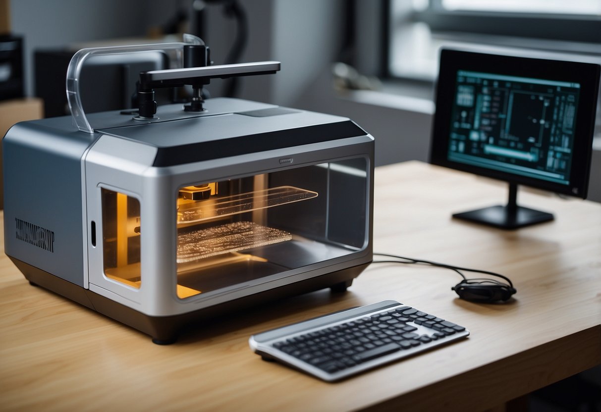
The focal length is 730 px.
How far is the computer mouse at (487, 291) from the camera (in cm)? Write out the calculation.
Endpoints: (452, 290), (516, 290)
Actual size ≈ 10.4 cm
Size in pixels = 516 − 452 = 64 px
Distance from the camera = focal length × actual size ÷ size in pixels = 730 × 10.4 ÷ 64 = 118.6 cm
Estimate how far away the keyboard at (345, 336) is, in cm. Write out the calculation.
Endpoints: (249, 343), (468, 332)
Actual size ≈ 30.1 cm
Size in pixels = √((468 − 249)² + (343 − 332)²) = 219 px
Distance from the camera = focal length × actual size ÷ size in pixels = 730 × 30.1 ÷ 219 = 100.3 cm
